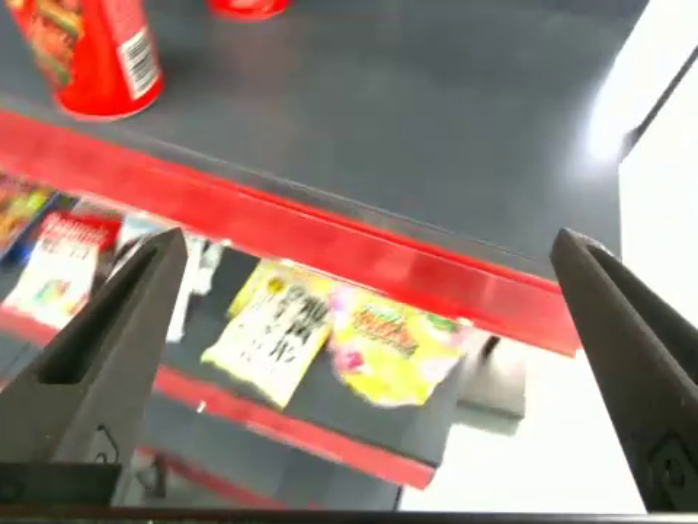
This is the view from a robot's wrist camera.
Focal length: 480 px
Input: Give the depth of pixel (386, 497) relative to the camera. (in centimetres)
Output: 92.8 cm.
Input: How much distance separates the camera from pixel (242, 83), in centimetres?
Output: 31.6 cm.
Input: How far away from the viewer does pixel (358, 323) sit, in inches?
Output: 21.6 in.
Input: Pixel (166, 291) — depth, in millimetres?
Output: 109 mm.
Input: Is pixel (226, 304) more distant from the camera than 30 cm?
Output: Yes.
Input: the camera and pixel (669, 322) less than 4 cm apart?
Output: No.
